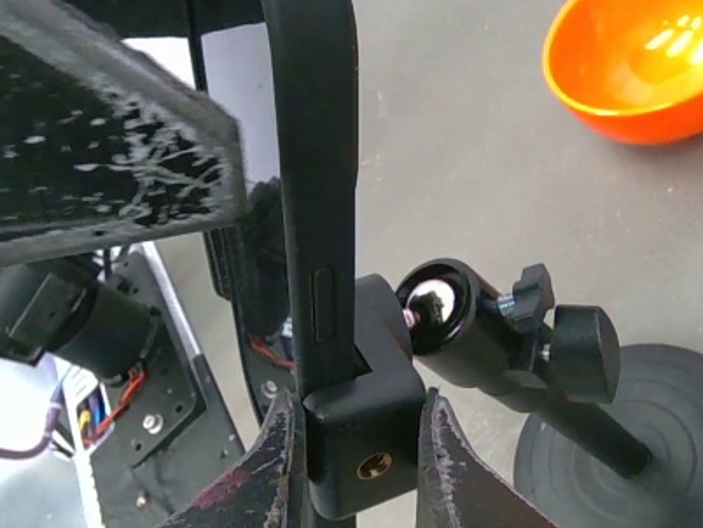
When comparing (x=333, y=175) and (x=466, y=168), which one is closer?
(x=333, y=175)

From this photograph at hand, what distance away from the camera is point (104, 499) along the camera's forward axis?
1.549ft

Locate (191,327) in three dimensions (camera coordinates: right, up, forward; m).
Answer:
(-0.119, -0.048, 0.519)

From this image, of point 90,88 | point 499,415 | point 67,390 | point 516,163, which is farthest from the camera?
point 67,390

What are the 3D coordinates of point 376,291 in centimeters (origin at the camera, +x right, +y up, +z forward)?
(0.6, -0.6, 15.6)

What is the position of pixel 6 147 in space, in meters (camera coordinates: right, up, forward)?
(-0.037, 0.012, 0.077)

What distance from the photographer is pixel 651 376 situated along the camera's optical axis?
0.295 metres

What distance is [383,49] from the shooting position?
0.555 metres

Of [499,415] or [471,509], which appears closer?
[471,509]

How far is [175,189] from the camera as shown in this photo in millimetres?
84

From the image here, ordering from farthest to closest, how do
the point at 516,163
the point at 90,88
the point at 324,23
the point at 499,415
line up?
the point at 516,163, the point at 499,415, the point at 324,23, the point at 90,88

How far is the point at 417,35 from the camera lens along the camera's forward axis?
1.770 ft

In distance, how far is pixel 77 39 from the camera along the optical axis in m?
0.074

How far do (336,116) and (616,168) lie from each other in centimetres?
31.0

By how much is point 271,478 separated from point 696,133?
30.6 cm

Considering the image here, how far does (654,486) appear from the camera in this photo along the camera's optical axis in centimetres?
27.0

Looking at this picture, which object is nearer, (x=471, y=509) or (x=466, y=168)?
(x=471, y=509)

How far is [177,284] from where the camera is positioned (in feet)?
1.830

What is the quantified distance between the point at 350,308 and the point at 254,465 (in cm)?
3.3

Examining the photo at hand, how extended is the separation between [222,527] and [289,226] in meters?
0.048

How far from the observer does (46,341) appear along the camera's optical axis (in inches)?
17.93

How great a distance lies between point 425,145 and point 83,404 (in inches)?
13.14
